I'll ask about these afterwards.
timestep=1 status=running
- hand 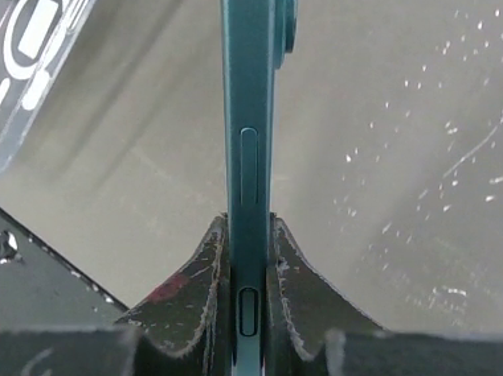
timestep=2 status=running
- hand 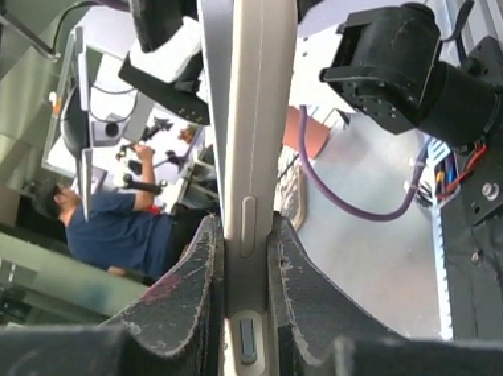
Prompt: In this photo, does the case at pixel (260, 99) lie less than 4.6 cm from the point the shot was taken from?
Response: no

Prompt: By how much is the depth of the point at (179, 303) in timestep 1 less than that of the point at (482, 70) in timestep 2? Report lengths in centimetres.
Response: 39.1

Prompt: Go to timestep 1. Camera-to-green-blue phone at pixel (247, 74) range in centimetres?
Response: 7.8

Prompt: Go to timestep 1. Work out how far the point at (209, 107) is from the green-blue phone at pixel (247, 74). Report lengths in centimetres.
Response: 21.2

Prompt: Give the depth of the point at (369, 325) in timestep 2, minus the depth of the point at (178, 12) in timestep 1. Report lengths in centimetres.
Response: -21.6

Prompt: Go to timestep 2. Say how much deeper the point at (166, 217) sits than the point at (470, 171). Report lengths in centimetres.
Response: 250.1

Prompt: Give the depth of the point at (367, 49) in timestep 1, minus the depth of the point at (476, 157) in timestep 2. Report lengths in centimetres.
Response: -15.0

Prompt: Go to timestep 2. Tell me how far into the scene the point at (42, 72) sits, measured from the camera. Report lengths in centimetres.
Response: 426.5

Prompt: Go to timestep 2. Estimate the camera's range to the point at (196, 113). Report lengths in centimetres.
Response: 58.0

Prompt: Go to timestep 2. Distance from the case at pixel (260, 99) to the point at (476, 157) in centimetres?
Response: 37.4

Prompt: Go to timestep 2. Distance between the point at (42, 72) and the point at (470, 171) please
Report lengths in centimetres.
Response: 438.3

